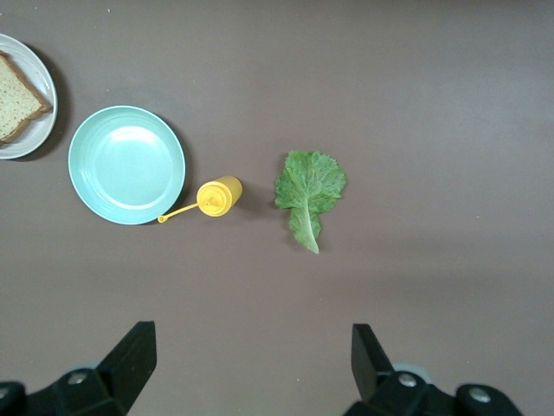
Prompt: If a cover slid in from the right edge of the image, would the leaf be hidden after or before the bottle at column 216, row 197?
1: after 2: before
Response: 2

Prompt: Suppose the leaf gets packed so it sits right over the bottle at column 216, row 197. In the photo, does the leaf move left or right?
1: left 2: right
Response: 1

Prompt: Suppose the green plate at column 126, row 165 and a cup placed at the exact middle of the image trade positions. Which way does the green plate at column 126, row 165 travel, right or left?
1: left 2: right
Response: 2

